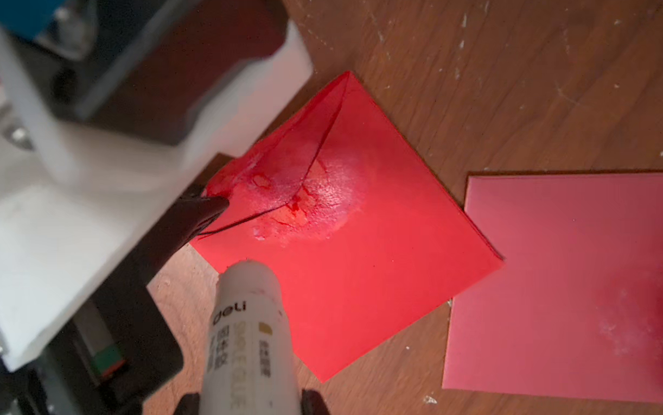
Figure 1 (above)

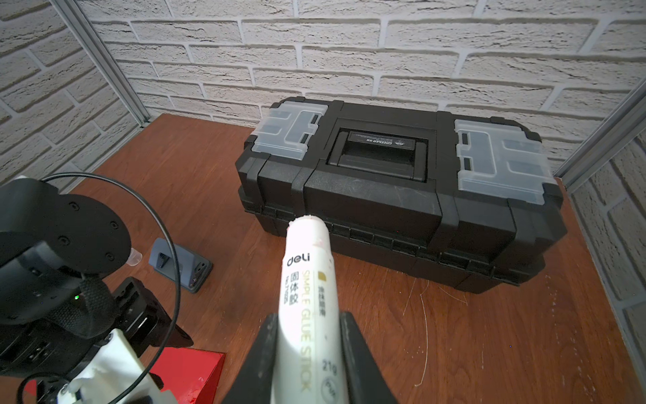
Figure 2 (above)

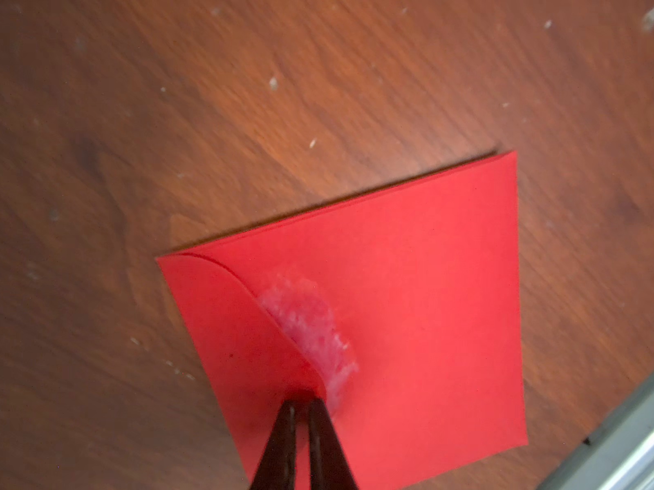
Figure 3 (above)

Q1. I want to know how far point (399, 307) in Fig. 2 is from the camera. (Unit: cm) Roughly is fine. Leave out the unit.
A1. 35

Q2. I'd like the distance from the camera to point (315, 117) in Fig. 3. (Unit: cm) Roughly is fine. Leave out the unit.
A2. 8

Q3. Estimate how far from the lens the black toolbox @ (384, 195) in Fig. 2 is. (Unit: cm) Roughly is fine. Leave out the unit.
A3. 27

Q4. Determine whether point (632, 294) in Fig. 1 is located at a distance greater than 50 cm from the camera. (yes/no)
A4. no

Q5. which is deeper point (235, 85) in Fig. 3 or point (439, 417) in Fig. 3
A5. point (439, 417) in Fig. 3

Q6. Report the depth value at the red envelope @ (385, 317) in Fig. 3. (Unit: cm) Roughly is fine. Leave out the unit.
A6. 9

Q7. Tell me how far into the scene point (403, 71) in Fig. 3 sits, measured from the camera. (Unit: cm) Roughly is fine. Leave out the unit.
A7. 8

